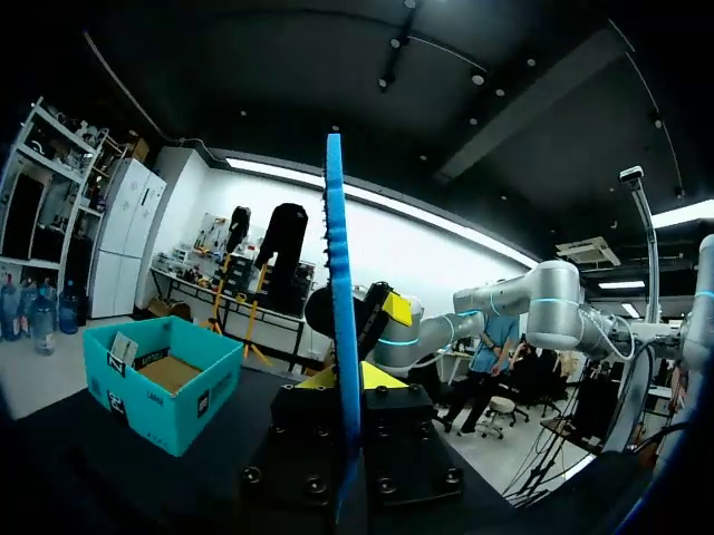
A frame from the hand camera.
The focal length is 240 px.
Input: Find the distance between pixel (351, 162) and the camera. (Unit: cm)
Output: 302.5
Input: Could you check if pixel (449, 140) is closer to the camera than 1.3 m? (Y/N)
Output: N.
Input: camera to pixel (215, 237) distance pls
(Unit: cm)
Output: 301.3
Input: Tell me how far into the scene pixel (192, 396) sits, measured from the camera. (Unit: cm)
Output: 31.6
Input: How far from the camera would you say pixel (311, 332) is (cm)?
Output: 318.8
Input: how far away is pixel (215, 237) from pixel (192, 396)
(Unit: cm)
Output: 329.9
